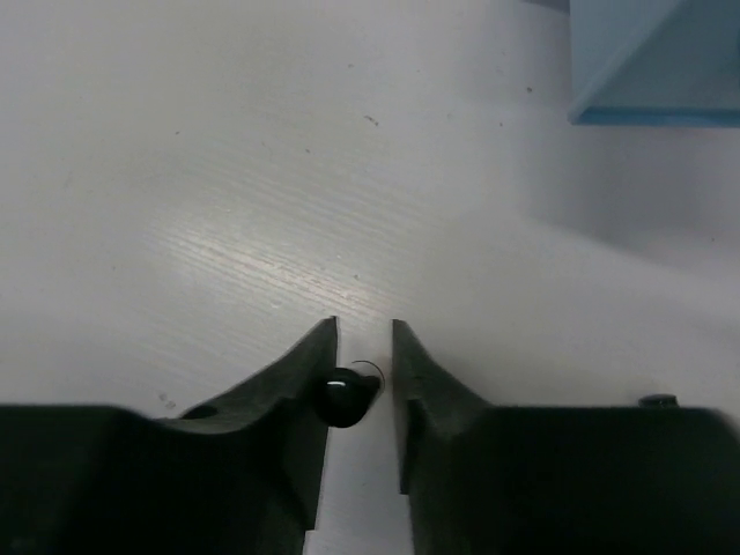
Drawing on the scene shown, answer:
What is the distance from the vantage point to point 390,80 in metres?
0.22

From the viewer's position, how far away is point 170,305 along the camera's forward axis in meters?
0.21

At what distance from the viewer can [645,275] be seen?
208 mm

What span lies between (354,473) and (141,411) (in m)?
0.10

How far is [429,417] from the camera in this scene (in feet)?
0.24

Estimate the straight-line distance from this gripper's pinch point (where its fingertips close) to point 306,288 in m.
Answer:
0.07

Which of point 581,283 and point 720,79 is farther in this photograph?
point 581,283

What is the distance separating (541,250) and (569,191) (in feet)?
0.10

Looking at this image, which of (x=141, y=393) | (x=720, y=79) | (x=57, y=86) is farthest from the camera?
(x=57, y=86)

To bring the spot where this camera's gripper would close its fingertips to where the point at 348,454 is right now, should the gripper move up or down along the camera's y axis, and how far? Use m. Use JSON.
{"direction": "down", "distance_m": 0.060}

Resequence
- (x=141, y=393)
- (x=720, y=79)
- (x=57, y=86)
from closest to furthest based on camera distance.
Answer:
(x=720, y=79)
(x=141, y=393)
(x=57, y=86)

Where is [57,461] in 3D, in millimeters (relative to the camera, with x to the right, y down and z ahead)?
(-23, 13, 32)

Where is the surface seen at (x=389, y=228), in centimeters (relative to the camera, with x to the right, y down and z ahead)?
(0.4, -2.1, 21.2)

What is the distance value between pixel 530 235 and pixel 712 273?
0.09m

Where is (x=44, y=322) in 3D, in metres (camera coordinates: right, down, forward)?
(-0.155, 0.022, 0.207)

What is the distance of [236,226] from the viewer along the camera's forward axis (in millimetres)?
213

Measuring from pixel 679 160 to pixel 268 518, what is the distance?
23.6cm

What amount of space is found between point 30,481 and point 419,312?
0.18m

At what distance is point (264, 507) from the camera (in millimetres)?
67

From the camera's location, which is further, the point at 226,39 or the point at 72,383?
the point at 226,39

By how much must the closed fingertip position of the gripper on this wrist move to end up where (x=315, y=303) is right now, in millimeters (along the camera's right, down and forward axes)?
(-24, -6, 58)

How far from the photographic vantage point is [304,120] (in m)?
0.22

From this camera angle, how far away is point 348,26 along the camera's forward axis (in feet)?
0.75

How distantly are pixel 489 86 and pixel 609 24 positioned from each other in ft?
0.38

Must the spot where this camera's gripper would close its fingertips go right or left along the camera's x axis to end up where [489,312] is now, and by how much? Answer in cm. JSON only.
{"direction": "right", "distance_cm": 5.5}

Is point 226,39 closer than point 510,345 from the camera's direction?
No

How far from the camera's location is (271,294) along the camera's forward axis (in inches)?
8.19
